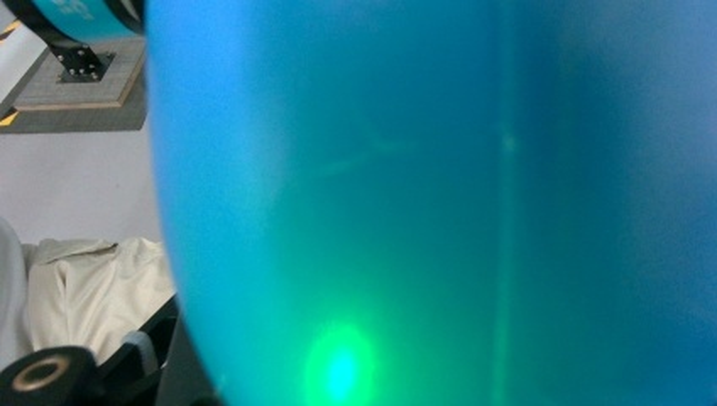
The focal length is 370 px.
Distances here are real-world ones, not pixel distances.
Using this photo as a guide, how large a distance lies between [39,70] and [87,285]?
5.465ft

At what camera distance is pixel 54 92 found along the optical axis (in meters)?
1.423

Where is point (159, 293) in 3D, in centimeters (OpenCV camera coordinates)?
(-20.0, 9.2, 36.9)

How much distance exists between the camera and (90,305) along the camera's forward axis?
360 millimetres

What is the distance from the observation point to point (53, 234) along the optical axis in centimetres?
106.0

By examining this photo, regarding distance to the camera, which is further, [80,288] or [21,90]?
[21,90]

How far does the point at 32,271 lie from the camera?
0.365m

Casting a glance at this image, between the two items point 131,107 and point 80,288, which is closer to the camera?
point 80,288

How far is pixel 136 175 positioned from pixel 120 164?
8.1 cm

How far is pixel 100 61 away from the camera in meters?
1.508

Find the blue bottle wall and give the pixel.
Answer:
(423,185)

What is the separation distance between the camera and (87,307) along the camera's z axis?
0.359 m

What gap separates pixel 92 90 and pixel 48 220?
0.600m

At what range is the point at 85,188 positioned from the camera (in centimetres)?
115.4

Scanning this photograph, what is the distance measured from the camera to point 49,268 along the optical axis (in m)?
0.369

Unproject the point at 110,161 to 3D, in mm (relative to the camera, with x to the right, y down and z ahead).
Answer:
(-824, -137, 1218)

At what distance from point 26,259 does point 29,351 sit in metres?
0.095
